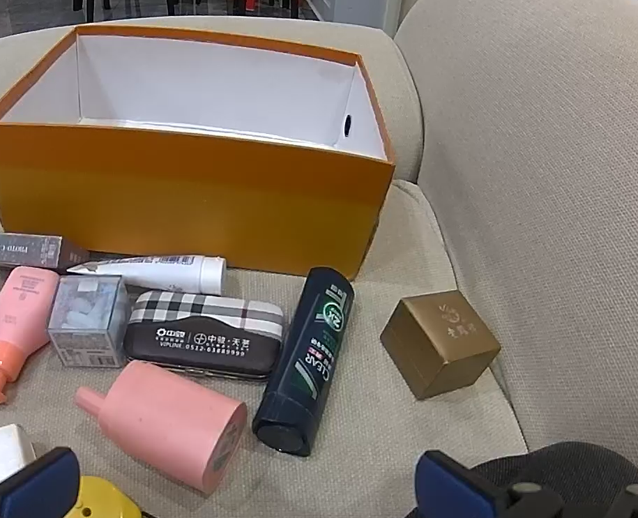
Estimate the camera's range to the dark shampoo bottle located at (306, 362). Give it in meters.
0.333 m
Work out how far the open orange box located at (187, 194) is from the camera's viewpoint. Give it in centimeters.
37.1 cm
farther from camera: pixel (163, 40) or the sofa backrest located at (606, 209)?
Pixel (163, 40)
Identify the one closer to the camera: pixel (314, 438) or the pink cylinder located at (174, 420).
The pink cylinder located at (174, 420)
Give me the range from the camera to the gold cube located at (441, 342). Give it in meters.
0.350 m
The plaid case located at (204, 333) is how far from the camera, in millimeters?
347 mm
